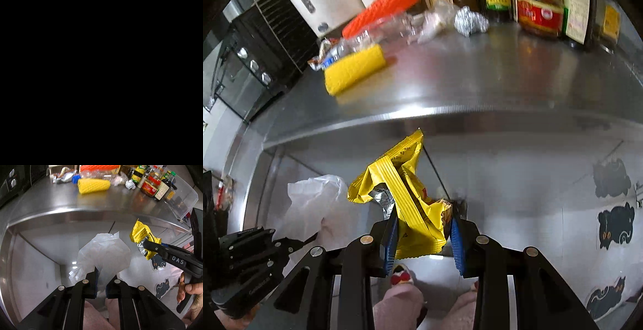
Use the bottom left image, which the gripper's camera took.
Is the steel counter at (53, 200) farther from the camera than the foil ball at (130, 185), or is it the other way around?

The more distant is the foil ball.

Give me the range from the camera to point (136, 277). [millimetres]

That's 953 millimetres.

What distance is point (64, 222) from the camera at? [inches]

Its depth is about 6.5 inches.

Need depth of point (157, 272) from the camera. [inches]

I'd estimate 41.6 inches.

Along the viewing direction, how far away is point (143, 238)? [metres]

The camera is 0.144 metres from point (143, 238).

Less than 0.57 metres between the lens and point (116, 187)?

Yes.

